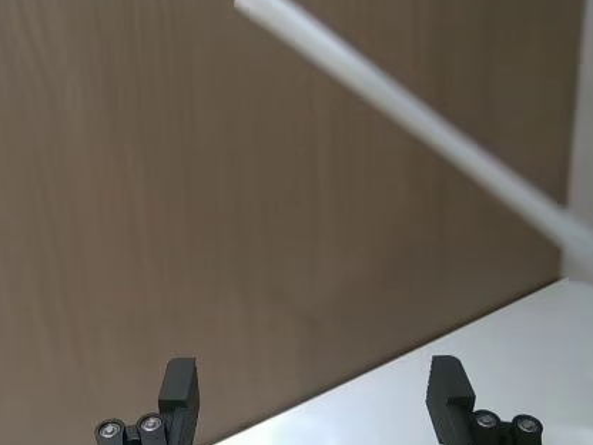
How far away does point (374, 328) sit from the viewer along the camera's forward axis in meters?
0.590

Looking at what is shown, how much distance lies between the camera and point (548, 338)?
2.103ft

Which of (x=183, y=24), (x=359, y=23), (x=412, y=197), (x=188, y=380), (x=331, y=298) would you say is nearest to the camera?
(x=188, y=380)

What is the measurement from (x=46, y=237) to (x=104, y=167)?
61 mm

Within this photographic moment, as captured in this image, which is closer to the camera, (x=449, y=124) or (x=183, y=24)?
(x=183, y=24)

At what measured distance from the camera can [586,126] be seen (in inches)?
28.35

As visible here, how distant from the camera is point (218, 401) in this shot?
1.583 feet

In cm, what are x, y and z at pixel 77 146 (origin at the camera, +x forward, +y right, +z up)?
(37.3, -14.4, 5.0)

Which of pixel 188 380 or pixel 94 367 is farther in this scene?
pixel 94 367

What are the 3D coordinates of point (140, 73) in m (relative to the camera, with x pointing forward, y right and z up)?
(0.389, -0.106, 0.101)

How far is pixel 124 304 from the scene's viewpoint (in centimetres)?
41.2

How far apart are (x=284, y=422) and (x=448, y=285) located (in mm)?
263

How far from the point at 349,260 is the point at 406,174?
105mm

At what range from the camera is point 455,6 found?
0.557 metres

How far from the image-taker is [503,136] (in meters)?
0.649

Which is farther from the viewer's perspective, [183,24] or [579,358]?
[579,358]

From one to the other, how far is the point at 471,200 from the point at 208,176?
0.336 m

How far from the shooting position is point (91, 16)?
1.193 feet

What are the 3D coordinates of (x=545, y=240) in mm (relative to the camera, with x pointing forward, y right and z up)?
(766, 340, -25)

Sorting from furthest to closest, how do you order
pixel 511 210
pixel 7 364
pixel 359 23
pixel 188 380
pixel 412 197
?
1. pixel 511 210
2. pixel 412 197
3. pixel 359 23
4. pixel 7 364
5. pixel 188 380

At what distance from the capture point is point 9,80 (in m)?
0.342

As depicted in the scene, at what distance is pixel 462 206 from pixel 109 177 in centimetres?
40.0

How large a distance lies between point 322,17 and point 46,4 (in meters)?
0.214
